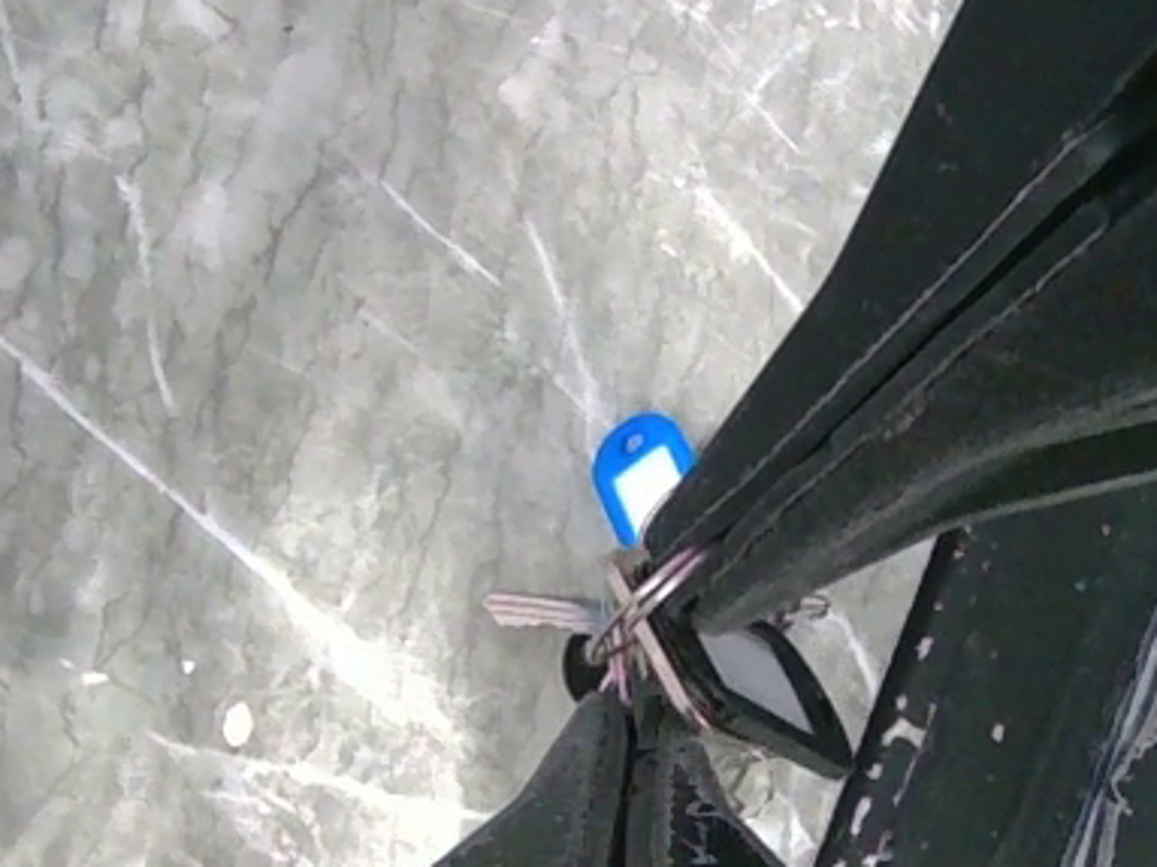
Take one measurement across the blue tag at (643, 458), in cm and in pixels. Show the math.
Real size ~ 2.5 cm
Endpoints: (604, 512), (672, 419)
Size in the image = sqrt((672 - 604)**2 + (512 - 419)**2) = 115 px
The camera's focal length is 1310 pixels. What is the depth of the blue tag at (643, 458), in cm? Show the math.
Distance = focal length * real size / size in the image = 1310 * 2.5 / 115 = 28.5 cm
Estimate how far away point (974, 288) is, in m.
0.098
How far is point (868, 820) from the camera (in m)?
0.312
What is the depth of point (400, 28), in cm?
26.9
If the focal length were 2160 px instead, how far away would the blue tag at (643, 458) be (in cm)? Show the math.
Distance = focal length * real size / size in the image = 2160 * 2.5 / 115 = 47.0 cm
